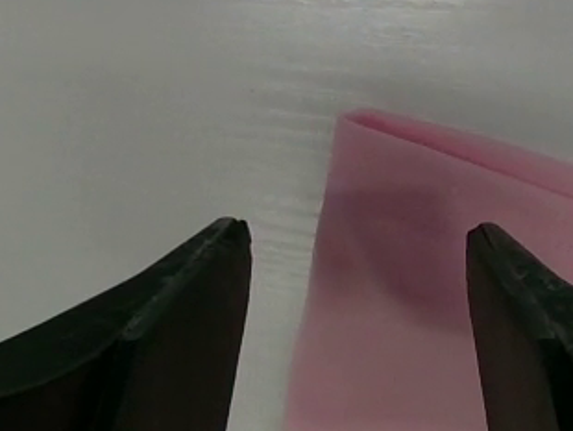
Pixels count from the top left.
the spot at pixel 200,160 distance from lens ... 0.181 metres
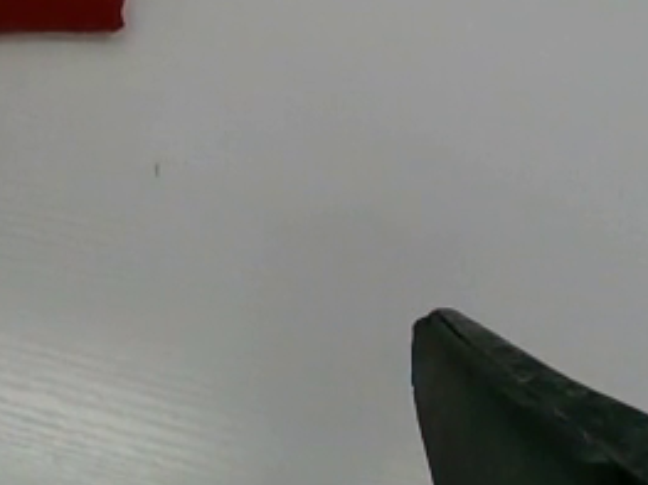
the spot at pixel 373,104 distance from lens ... 0.405 metres
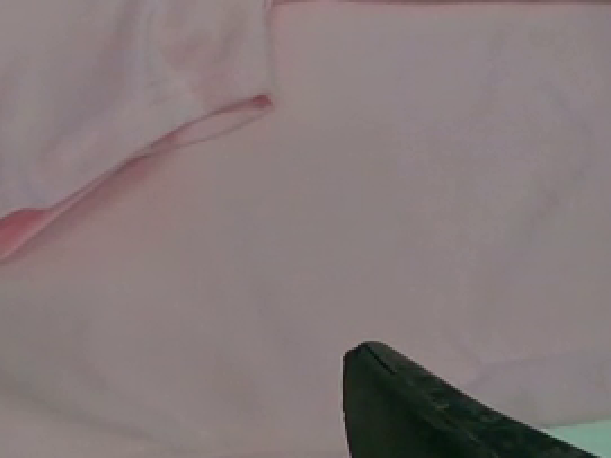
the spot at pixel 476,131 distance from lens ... 0.373 metres
